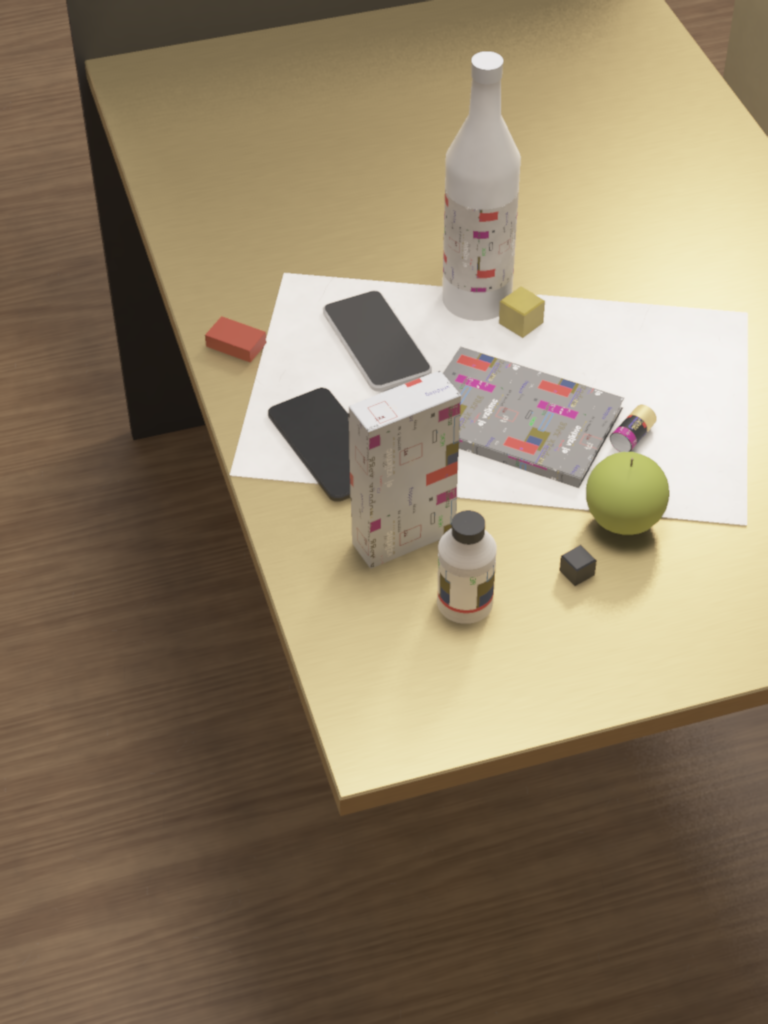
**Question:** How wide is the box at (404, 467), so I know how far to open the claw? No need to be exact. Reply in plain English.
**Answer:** About 0.1 m, judging by the image.

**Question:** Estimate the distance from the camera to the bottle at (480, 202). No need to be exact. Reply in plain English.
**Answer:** About 1.8 m.

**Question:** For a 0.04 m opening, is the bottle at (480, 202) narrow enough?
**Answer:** Nope

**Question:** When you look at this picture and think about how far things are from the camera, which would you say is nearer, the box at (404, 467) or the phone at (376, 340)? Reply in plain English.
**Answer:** The box is nearer the lens.

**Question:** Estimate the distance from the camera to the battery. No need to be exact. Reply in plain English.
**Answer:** Roughly 1.8 m.

